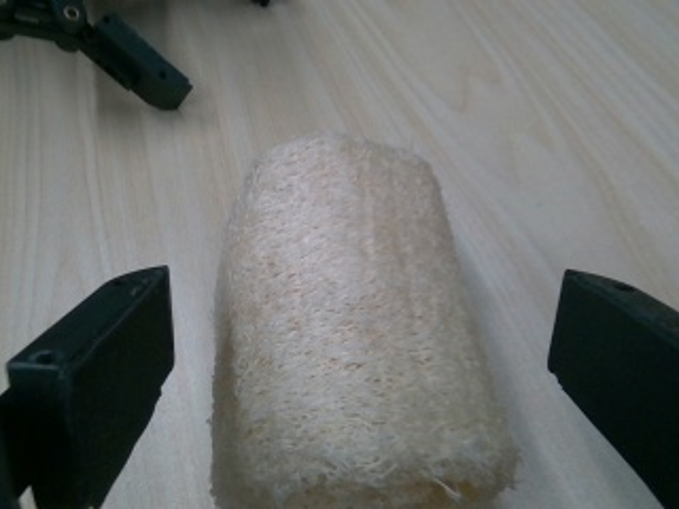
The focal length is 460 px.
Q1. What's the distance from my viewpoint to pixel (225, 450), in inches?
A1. Approx. 3.4 inches

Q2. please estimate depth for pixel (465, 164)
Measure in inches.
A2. Approx. 7.1 inches

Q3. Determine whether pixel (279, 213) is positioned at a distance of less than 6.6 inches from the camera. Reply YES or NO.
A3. YES

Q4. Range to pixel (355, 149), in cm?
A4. Approx. 10.6 centimetres

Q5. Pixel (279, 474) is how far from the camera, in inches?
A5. Approx. 3.1 inches

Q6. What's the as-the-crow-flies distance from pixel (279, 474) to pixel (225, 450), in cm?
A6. Approx. 1.4 centimetres

